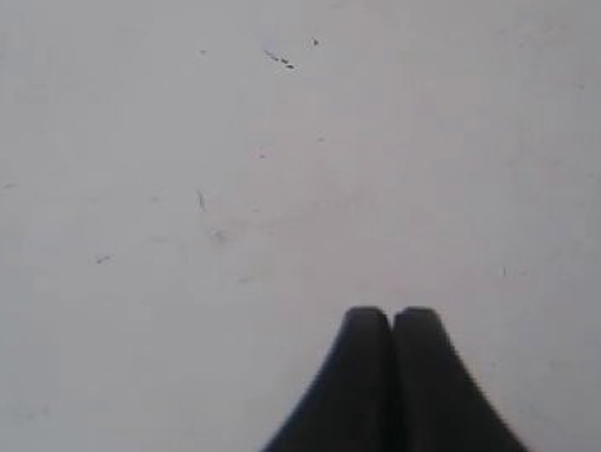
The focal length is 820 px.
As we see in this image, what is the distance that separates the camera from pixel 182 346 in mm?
243

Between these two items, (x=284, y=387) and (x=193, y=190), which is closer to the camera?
(x=284, y=387)

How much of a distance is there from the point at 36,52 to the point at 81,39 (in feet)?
0.06

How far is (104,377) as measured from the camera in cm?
23.9

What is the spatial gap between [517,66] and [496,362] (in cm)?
12.5

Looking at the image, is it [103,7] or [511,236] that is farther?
[103,7]

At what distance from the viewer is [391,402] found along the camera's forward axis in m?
0.09

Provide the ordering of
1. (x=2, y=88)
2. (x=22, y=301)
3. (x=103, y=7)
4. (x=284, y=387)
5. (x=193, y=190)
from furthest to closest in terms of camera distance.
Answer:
1. (x=103, y=7)
2. (x=2, y=88)
3. (x=193, y=190)
4. (x=22, y=301)
5. (x=284, y=387)

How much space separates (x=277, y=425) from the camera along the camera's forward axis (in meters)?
0.23

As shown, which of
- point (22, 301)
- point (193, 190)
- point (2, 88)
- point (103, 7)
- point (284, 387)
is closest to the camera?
point (284, 387)

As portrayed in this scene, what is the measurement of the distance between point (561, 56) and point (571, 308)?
11.3 centimetres

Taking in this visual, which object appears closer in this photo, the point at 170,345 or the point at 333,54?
the point at 170,345

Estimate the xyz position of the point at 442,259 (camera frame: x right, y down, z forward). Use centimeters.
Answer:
(4.4, 1.0, 25.5)

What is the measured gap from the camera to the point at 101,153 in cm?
28.9

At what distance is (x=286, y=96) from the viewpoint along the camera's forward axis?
30.1 centimetres

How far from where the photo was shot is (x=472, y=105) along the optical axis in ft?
0.96

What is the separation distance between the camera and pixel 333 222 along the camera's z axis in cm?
26.6

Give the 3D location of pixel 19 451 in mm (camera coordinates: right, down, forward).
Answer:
(-71, 57, 229)

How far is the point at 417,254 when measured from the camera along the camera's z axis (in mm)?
256

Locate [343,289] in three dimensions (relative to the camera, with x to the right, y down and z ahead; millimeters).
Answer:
(13, 19, 250)

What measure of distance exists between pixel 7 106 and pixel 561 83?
20.2 centimetres

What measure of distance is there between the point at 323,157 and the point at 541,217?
76 mm

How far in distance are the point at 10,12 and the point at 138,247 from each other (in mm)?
134
